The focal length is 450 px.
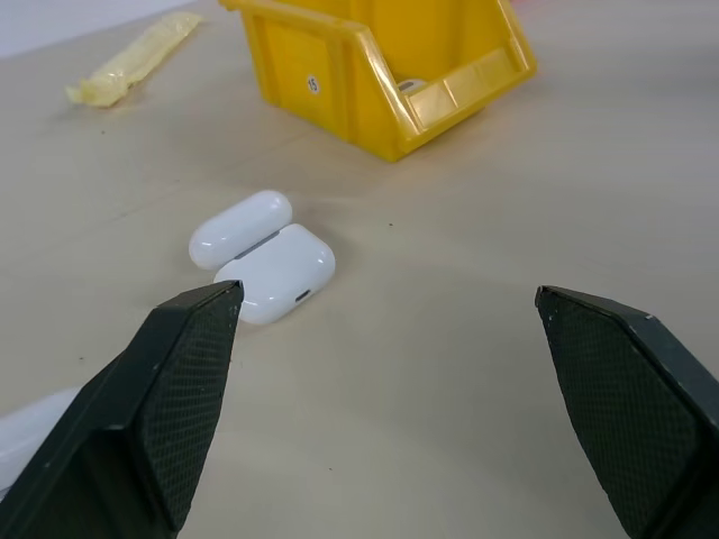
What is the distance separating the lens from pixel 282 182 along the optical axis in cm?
26.5

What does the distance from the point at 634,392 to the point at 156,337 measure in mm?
74

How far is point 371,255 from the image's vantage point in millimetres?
213

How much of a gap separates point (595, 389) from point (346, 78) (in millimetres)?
227

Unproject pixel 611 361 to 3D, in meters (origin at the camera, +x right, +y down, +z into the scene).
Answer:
(0.043, 0.015, 0.073)

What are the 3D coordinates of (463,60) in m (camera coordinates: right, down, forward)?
(0.075, -0.149, 0.308)

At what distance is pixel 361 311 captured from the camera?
0.617ft

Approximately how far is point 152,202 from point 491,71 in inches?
8.84

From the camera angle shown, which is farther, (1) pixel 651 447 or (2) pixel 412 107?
(2) pixel 412 107

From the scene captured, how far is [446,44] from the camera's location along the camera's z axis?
1.030 ft

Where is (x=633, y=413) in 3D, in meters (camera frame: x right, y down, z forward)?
(0.043, 0.022, 0.068)

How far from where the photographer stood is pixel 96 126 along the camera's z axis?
361 millimetres

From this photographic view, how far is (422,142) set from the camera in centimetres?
25.2

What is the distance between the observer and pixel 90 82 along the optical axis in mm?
363

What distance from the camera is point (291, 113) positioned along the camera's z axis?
1.072 feet

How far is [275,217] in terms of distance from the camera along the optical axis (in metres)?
0.214

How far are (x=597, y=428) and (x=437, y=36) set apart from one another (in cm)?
31.1

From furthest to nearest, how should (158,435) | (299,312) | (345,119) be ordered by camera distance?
1. (345,119)
2. (299,312)
3. (158,435)

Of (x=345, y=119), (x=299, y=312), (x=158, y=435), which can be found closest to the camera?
(x=158, y=435)

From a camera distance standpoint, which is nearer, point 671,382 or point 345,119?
point 671,382

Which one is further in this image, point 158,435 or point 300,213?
point 300,213

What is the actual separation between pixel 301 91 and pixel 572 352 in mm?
268
